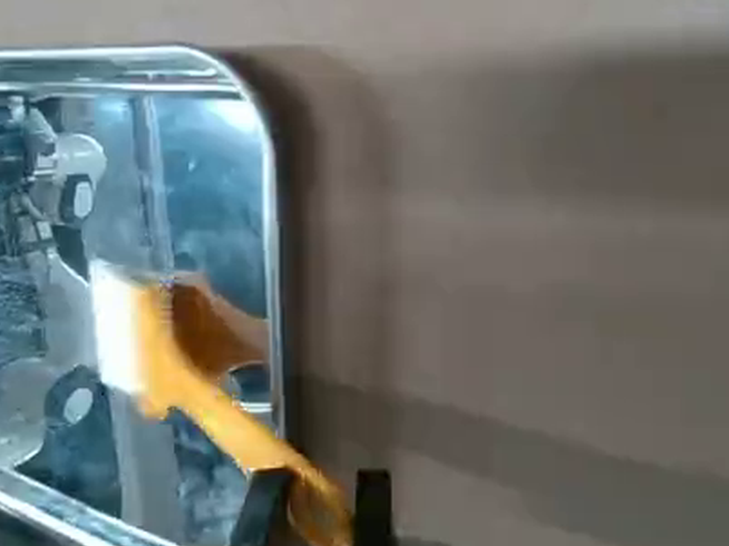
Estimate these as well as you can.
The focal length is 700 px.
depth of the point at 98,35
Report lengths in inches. 8.5 inches or so.
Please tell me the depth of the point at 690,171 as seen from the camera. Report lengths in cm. Its depth is about 14.0 centimeters.
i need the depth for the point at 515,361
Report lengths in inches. 6.7 inches or so.
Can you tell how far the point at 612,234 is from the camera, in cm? Maybe 15.1 centimeters.
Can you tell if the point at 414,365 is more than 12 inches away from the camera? no
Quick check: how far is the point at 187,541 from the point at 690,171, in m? Best guess: 0.209 meters.
